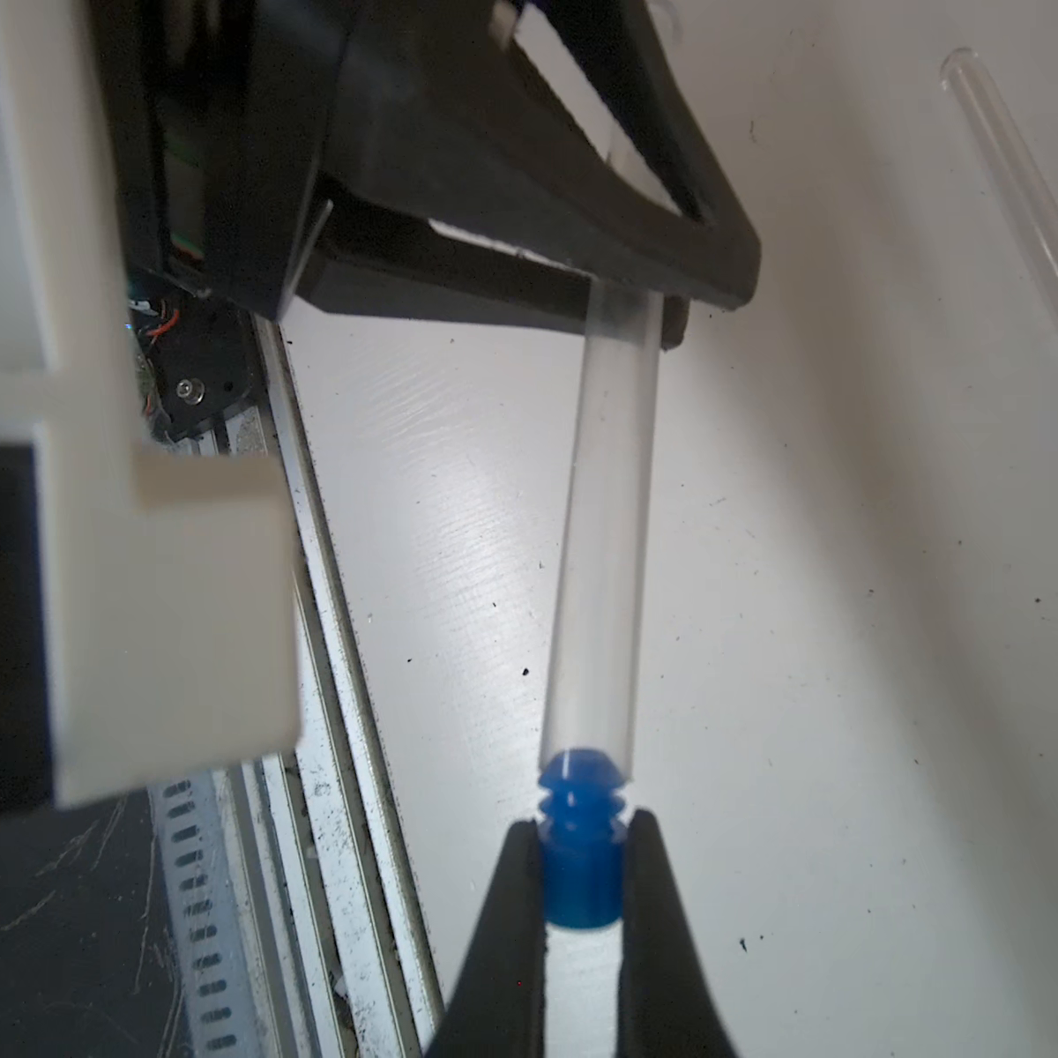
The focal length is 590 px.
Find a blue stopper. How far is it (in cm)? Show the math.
Location: (573, 841)
Edge pixels: (540, 840), (623, 839)
Size in pixels = sqrt((623 - 540)^2 + (840 - 839)^2) = 83 px
True size ≈ 1.3 cm
Depth = focal length * true size / size in pixels = 590 * 1.3 / 83 = 9.2 cm
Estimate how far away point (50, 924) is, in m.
0.310
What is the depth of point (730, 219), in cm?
12.4
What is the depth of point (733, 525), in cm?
24.4
